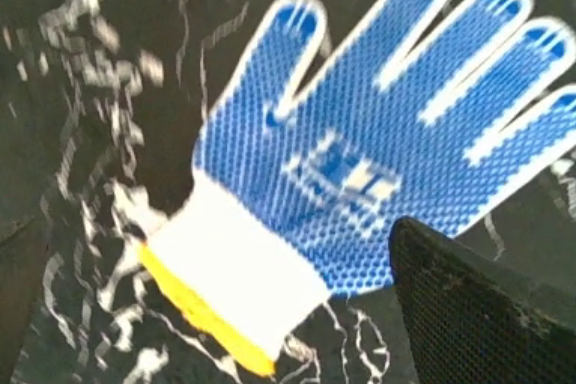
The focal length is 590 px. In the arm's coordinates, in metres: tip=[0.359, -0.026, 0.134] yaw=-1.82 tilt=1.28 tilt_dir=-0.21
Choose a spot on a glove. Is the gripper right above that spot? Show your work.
Glove: at (426, 130)
Where the gripper would land: (254, 301)
Error right in the picture ≈ 0.080 m
Error up in the picture ≈ 0.077 m
Picture right, in the arm's axes = (cos(yaw), sin(yaw)) = (cos(-1.82), sin(-1.82)) = (-0.247, -0.969)
Picture up, in the arm's axes = (-sin(yaw), cos(yaw)) = (0.969, -0.247)
Move = error right · picture right + error up · picture up = 0.080 · (-0.247, -0.969) + 0.077 · (0.969, -0.247) = (0.055, -0.097) m
Target = tip + move = (0.359, -0.026) + (0.055, -0.097) = (0.414, -0.123) m
Distance to move = √(0.055² + (-0.097)²) = 0.112 m
Lined up (within 0.02 m)? 0.112 ≥ 0.02, so no
